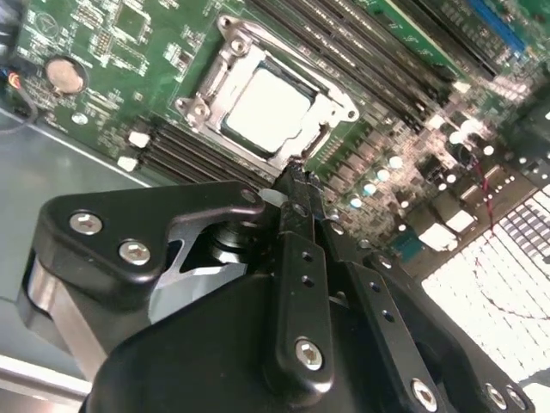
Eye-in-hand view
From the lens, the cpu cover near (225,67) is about 20.0 cm away.
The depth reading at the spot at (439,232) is 24.0 cm.
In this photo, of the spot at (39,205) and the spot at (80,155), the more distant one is the spot at (80,155).
